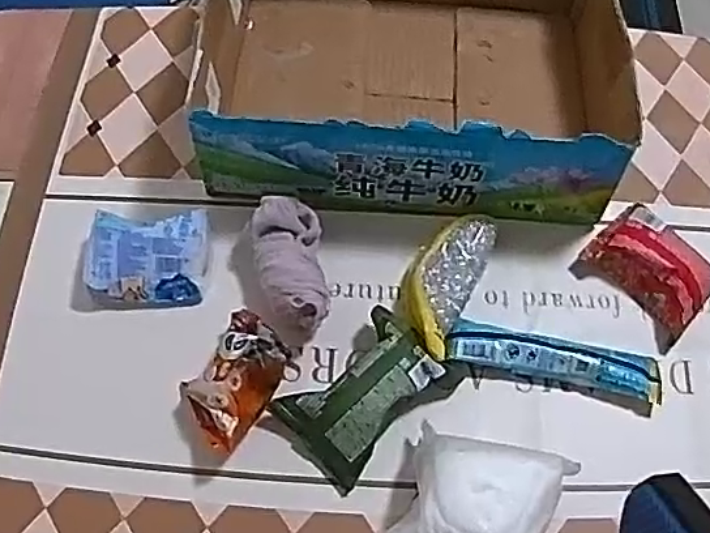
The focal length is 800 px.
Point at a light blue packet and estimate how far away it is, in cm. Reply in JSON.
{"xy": [142, 254], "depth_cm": 61.9}
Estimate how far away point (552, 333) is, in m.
0.608
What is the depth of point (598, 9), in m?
0.672
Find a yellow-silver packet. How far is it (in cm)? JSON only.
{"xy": [445, 272], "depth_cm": 59.9}
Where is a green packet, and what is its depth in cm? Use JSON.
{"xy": [356, 401], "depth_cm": 55.7}
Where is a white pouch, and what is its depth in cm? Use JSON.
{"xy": [471, 520], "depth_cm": 48.1}
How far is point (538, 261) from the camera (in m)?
0.640
